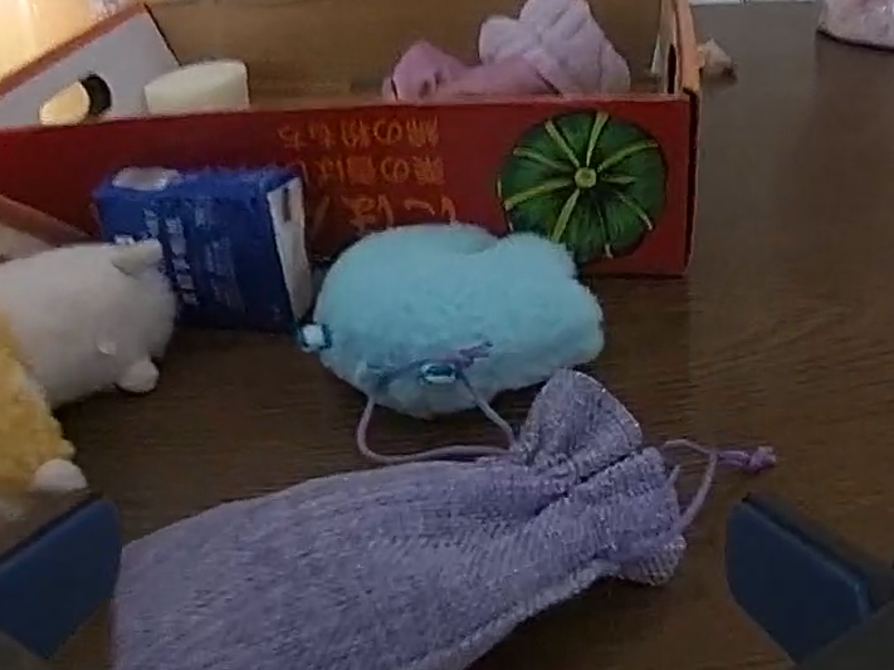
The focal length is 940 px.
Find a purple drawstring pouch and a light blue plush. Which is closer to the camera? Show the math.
Purple drawstring pouch: at (386, 580), depth ~ 18.2 cm
Light blue plush: at (455, 314), depth ~ 27.1 cm
Compare the depths: 18.2 < 27.1
Closer to the camera: purple drawstring pouch
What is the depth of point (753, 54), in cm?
56.2
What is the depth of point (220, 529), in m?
0.199
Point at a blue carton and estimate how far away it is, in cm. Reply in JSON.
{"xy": [204, 240], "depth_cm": 31.9}
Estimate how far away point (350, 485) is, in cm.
20.1
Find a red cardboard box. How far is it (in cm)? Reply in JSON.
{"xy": [424, 160], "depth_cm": 32.7}
